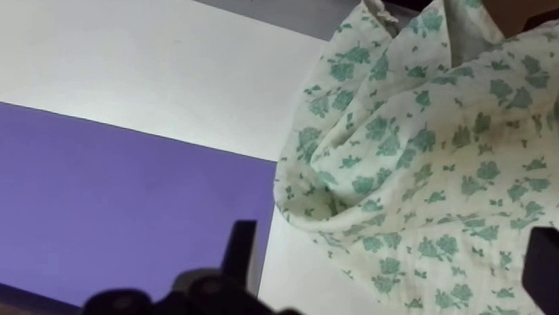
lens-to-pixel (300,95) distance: 0.336 m
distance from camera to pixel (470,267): 0.339 m
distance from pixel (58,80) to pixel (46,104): 0.019 m
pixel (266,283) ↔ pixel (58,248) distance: 0.154 m
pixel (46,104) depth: 0.352 m
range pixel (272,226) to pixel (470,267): 0.141 m
